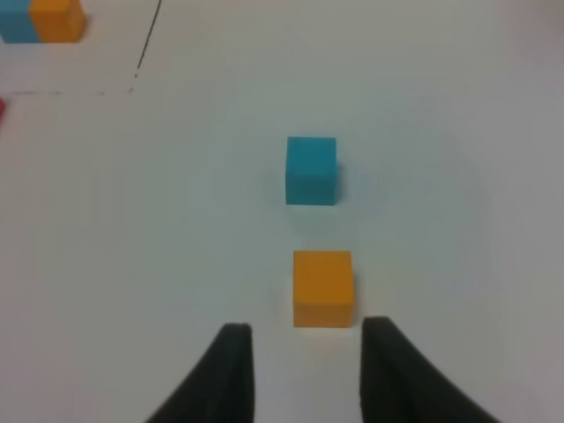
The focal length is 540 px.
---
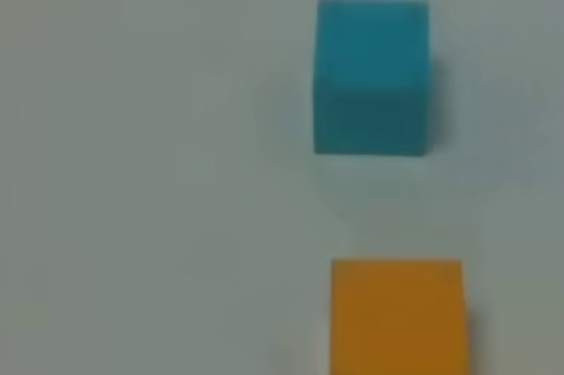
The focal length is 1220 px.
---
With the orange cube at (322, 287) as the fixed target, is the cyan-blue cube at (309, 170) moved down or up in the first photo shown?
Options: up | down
down
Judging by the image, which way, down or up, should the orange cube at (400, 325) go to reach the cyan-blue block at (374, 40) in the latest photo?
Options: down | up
up
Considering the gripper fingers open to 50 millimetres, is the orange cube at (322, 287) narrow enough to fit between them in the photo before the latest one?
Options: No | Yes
Yes
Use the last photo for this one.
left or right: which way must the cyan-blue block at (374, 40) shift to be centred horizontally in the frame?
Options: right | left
left
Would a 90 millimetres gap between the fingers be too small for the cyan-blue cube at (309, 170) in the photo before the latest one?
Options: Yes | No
No
